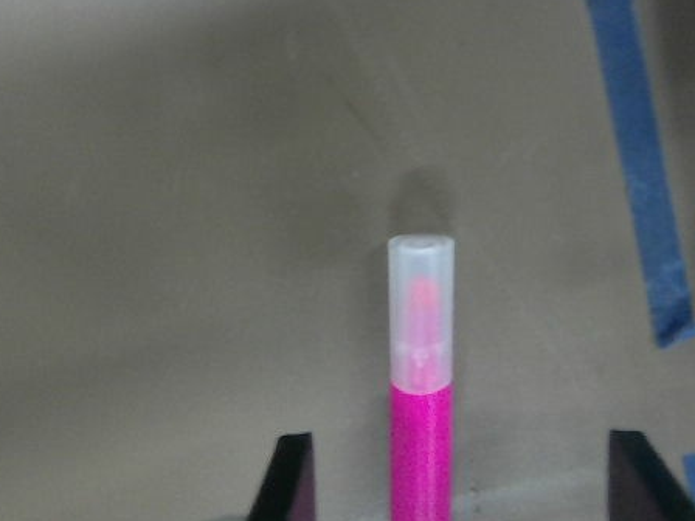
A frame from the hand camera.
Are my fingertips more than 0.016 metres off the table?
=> yes
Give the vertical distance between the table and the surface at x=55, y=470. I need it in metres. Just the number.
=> 0.00
